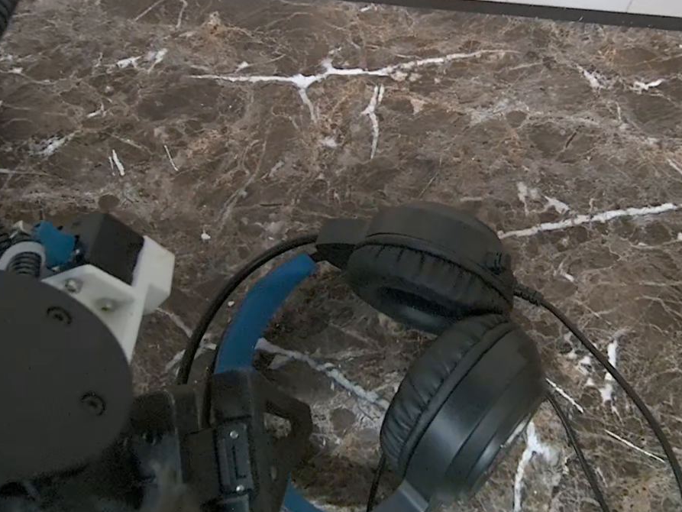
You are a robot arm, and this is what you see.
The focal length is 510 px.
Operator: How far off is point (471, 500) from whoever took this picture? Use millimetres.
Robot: 318
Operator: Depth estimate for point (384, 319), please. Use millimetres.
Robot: 369
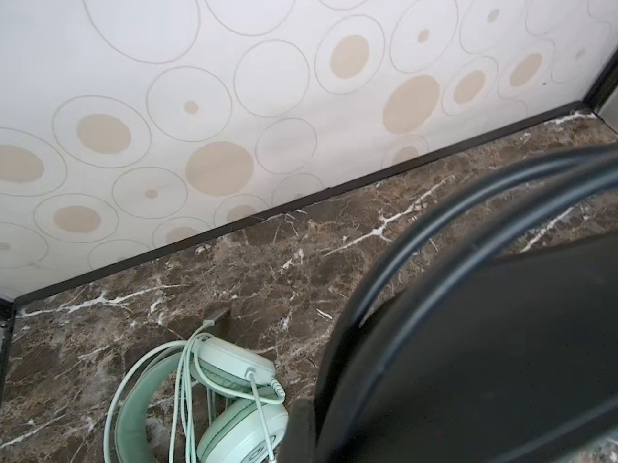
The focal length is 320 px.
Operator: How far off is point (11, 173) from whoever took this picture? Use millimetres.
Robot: 418
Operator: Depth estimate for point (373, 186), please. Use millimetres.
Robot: 586
